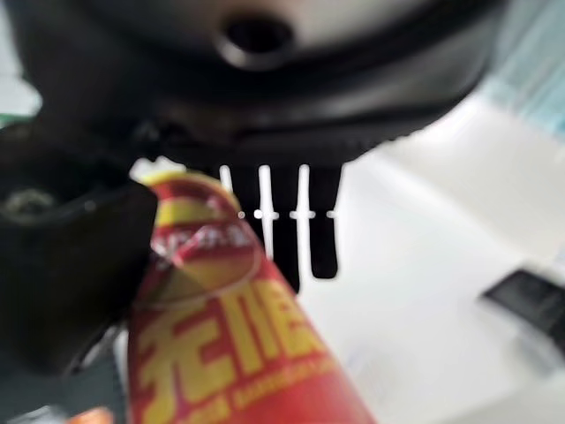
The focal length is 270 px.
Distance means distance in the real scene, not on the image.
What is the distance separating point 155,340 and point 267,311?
0.03 metres

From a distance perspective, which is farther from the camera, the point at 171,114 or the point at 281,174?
the point at 281,174

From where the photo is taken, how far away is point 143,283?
71 millimetres

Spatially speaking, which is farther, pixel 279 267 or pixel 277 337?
pixel 279 267

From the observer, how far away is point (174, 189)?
92 millimetres

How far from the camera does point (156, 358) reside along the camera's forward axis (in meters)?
0.06

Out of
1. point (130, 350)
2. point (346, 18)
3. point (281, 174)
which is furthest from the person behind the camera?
point (281, 174)

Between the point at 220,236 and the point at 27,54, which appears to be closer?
the point at 27,54

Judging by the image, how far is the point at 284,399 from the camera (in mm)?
51

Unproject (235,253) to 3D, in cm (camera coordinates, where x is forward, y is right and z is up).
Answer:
(7.7, -1.4, -1.0)

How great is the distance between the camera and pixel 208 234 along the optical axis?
0.08 m

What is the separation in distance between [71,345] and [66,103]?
57mm

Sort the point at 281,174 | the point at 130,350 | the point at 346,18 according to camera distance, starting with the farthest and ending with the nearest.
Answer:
the point at 281,174, the point at 130,350, the point at 346,18

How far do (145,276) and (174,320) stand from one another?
0.02 metres

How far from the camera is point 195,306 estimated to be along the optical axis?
6.4 cm

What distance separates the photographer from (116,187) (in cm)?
5.8

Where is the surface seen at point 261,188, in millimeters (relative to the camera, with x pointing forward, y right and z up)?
(118, -9, 14)

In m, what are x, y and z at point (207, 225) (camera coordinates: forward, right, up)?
(0.082, -0.023, -0.002)

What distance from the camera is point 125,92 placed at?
0.05m

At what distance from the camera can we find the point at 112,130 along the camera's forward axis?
0.05 m

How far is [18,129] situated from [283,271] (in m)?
0.10

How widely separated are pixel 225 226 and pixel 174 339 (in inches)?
1.39
